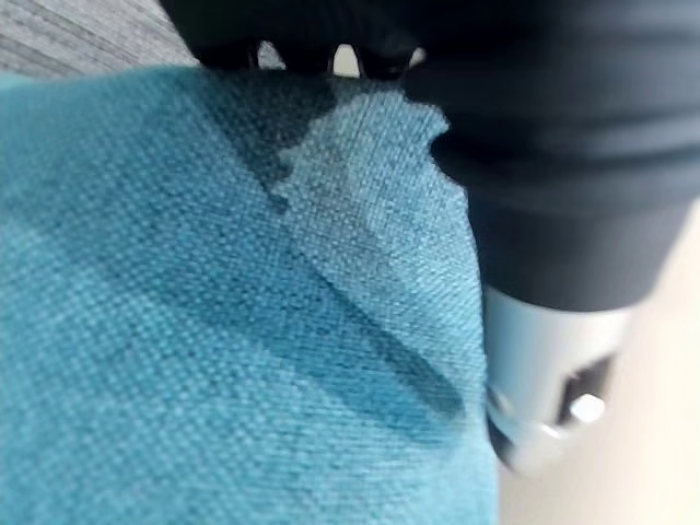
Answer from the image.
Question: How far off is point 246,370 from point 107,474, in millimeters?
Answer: about 30mm

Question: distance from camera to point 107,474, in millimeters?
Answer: about 63mm

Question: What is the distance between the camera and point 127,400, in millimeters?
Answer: about 68mm

